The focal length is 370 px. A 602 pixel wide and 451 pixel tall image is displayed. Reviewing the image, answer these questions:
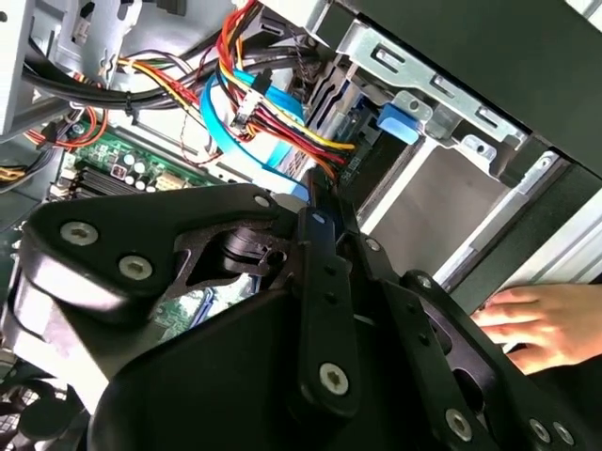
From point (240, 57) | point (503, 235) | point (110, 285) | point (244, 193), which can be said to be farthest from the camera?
point (240, 57)

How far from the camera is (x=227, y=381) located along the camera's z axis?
0.064 metres

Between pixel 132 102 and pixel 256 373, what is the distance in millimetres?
228

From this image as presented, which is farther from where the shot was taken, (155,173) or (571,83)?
(155,173)

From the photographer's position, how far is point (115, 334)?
0.224 ft

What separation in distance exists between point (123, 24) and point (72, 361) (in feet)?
0.701

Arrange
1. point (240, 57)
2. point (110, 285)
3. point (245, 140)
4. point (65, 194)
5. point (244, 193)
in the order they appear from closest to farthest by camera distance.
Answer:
point (110, 285) < point (244, 193) < point (240, 57) < point (245, 140) < point (65, 194)

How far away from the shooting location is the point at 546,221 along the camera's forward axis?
158 mm

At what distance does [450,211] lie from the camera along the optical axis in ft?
0.729

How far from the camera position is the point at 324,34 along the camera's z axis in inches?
4.93

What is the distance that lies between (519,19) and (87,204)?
0.139 m

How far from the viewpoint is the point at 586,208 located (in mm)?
356

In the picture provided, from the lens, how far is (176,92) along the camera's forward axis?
0.717 ft

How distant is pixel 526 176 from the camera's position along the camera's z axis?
0.154 metres

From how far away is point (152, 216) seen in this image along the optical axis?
3.29 inches

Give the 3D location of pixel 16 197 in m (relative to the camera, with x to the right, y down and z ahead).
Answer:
(-0.243, -0.022, 0.315)

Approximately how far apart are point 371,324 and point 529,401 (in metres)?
0.040

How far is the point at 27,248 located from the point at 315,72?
0.229 metres

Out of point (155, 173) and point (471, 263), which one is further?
point (155, 173)

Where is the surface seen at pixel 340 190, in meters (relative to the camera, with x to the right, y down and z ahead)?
(0.018, -0.015, 0.161)

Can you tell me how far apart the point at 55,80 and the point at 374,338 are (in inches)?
8.62

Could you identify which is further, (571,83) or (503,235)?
(503,235)

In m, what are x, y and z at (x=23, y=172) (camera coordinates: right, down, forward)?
(-0.207, -0.039, 0.277)
